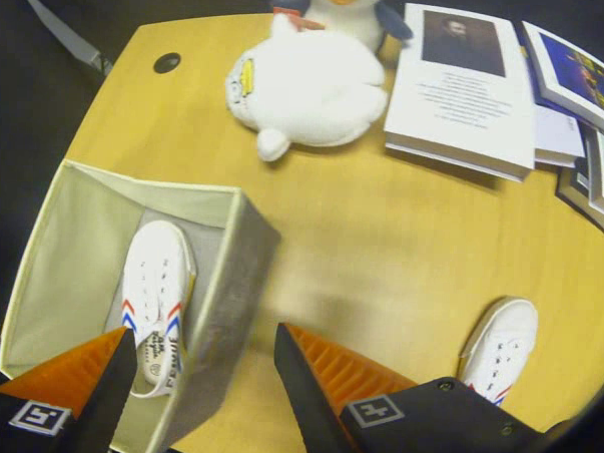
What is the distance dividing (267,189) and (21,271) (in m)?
0.299

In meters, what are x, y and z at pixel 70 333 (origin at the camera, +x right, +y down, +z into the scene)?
(-0.256, 0.153, 0.295)

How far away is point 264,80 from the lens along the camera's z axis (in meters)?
0.329

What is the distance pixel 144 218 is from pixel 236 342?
0.717ft

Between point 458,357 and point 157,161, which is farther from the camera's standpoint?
point 157,161

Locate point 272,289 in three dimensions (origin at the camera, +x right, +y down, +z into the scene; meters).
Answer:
(-0.030, 0.081, 0.368)

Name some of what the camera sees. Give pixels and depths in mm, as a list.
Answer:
- beige fabric storage box (53, 270): 257 mm
- table (404, 250): 363 mm
- penguin plush (320, 64): 312 mm

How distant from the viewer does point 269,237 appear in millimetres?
321

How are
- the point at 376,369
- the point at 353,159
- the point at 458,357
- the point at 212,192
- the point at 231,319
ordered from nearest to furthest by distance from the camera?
the point at 376,369, the point at 212,192, the point at 231,319, the point at 458,357, the point at 353,159

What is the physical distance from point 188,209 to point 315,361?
0.735ft

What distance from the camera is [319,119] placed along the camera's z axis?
13.17 inches

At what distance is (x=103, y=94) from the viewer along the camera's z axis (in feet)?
1.681

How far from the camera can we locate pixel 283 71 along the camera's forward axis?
1.044ft

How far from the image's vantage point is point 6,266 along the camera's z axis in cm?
68.8

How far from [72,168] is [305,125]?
248mm

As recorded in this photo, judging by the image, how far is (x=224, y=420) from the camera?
1.056 ft

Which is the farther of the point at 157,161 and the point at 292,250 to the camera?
the point at 157,161

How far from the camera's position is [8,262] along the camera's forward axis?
27.22 inches
